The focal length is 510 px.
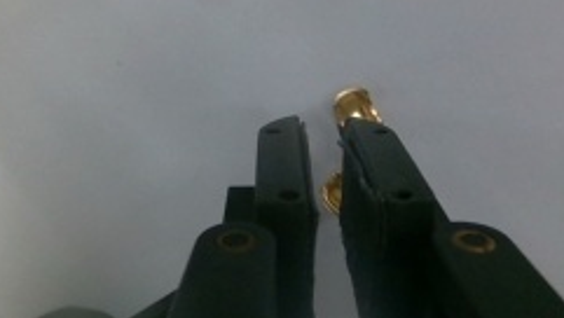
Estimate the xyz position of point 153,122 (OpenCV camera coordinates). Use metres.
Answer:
(-0.033, -0.009, 0.128)

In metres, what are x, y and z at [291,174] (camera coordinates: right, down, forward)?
(0.001, 0.002, 0.083)

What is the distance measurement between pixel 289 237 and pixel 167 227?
0.063 meters

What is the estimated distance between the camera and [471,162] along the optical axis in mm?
123

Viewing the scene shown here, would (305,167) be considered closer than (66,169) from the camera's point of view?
Yes

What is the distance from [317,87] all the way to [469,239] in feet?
0.205

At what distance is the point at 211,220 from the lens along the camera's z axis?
0.428 feet

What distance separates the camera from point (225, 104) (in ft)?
0.414

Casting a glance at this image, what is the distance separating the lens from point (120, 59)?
12.7 centimetres

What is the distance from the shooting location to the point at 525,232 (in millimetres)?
125

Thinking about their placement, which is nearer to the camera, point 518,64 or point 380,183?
point 380,183

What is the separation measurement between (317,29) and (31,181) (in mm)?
84

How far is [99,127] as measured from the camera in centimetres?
13.0

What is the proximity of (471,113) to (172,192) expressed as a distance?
0.077m

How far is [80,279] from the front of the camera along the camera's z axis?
0.135m

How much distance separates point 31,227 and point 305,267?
0.089 meters

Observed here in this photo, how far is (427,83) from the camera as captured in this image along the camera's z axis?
0.122 m

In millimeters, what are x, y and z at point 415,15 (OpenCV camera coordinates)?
(32, -34, 120)

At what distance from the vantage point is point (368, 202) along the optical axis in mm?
77

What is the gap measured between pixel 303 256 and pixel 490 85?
0.071m

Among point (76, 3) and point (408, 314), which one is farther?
point (76, 3)
